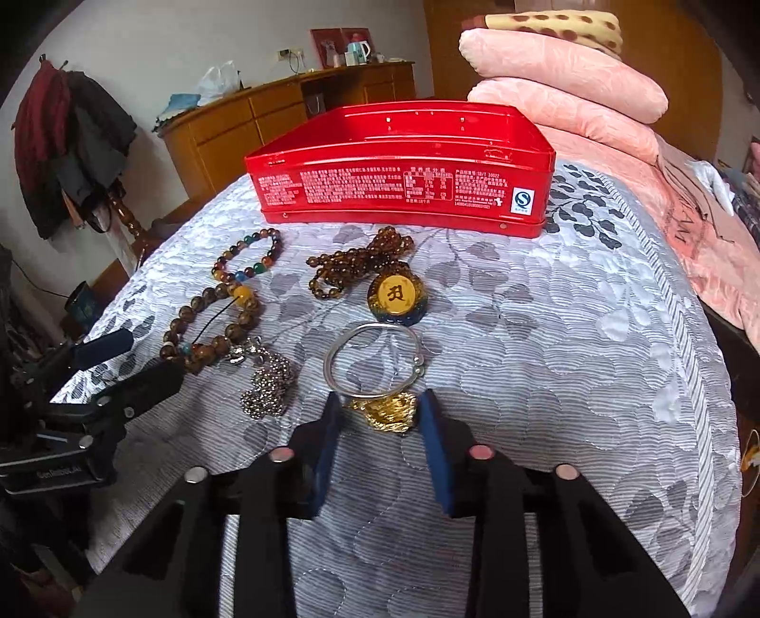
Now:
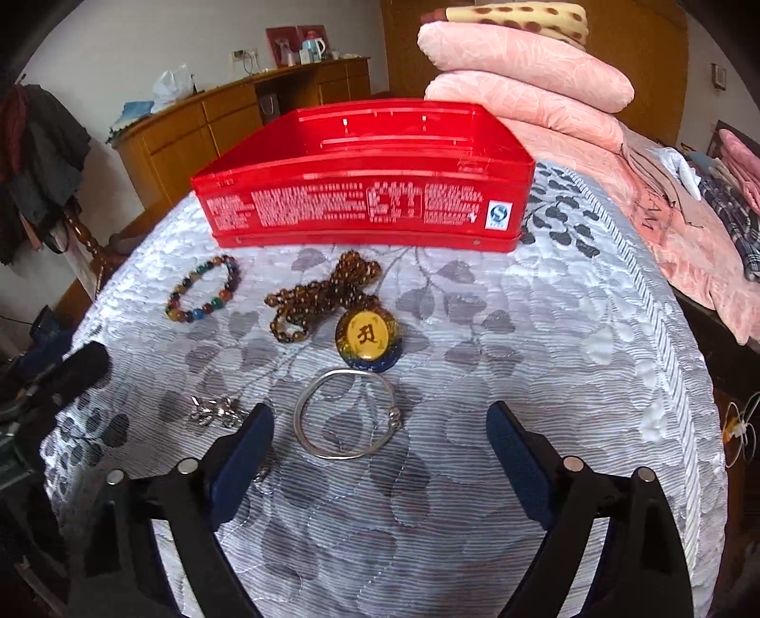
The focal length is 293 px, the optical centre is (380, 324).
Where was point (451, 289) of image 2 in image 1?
[477, 264]
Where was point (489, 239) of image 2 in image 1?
[514, 223]
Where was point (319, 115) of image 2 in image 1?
[364, 112]
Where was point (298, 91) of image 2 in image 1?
[344, 92]
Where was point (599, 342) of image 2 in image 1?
[615, 321]
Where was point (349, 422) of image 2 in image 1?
[372, 367]
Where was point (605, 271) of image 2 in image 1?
[625, 261]
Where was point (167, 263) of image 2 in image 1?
[215, 234]
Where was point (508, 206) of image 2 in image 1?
[531, 192]
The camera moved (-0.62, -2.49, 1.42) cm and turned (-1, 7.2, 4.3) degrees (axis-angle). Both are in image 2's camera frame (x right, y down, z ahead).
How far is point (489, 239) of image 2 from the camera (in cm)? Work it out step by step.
Match in image 1: (514, 223)
Lens distortion: too large to triangulate
Estimated depth ≈ 18.1 cm
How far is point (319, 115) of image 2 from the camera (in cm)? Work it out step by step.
Match in image 1: (364, 112)
Lens distortion: too large to triangulate
Estimated depth ≈ 30.8 cm
